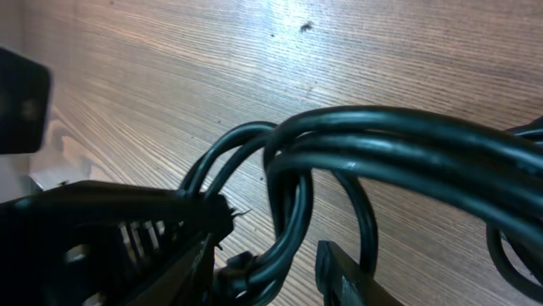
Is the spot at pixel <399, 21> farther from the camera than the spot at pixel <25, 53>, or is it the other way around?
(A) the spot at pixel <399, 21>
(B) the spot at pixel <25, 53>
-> (B) the spot at pixel <25, 53>
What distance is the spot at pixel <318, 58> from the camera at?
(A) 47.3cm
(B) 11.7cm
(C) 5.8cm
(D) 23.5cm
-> (D) 23.5cm
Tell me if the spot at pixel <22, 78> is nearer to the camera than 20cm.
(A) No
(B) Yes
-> (B) Yes
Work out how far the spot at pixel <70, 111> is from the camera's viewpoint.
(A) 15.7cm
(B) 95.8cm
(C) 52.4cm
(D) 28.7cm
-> (C) 52.4cm
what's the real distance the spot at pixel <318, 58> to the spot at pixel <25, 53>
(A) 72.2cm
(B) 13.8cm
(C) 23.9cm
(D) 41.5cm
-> (A) 72.2cm
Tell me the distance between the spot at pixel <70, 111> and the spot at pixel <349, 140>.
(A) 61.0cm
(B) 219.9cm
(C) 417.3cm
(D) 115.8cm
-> (A) 61.0cm
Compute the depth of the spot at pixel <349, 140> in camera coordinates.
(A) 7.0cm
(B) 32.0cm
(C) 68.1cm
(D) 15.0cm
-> (A) 7.0cm
